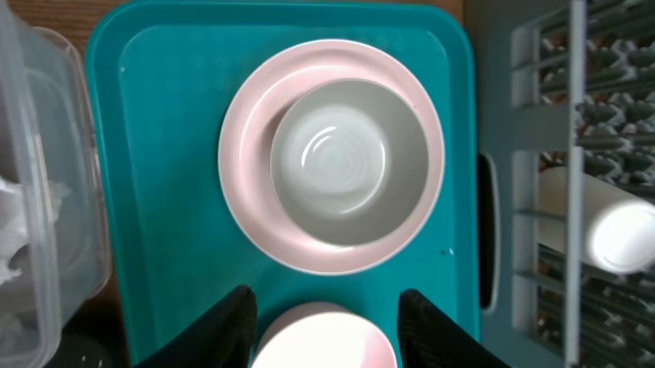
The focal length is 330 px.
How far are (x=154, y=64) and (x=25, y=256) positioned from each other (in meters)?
0.155

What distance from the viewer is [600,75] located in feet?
0.899

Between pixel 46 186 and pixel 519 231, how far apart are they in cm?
31.6

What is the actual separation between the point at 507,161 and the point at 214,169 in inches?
9.43

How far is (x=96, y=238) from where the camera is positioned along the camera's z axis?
241mm

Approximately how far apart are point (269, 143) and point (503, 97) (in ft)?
0.641

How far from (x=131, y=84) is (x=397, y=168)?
0.217m

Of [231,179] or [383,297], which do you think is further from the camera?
[383,297]

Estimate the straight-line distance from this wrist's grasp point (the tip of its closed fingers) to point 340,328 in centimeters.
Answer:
18.7

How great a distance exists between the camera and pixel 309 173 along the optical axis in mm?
277

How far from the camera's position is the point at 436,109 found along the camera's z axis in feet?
0.997

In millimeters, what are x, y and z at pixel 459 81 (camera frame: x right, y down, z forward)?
(118, -94, 299)

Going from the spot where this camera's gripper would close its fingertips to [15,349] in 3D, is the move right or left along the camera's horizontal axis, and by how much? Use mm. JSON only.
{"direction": "left", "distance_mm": 150}

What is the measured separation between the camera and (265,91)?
0.848 ft

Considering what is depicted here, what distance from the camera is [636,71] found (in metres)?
0.241

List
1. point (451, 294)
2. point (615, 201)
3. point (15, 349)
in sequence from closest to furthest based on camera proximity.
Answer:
point (15, 349)
point (615, 201)
point (451, 294)

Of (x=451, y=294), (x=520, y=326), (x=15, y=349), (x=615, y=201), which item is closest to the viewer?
(x=15, y=349)

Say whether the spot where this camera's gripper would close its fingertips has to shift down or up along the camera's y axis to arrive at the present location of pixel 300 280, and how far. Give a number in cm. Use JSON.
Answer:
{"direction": "down", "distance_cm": 4.9}

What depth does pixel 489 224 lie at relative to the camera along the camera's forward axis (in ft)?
0.987

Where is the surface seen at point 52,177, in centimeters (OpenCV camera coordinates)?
(-18.8, -0.5, 22.4)

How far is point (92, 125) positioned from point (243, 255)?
145 millimetres

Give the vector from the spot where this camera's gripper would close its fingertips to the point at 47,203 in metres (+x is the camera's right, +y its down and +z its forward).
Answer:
(-0.128, -0.025, 0.055)

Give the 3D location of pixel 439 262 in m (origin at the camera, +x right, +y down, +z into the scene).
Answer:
(0.107, 0.075, 0.321)

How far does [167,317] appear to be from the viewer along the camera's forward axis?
264 millimetres

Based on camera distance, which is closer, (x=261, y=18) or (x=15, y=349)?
(x=15, y=349)

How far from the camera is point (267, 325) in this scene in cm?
28.4
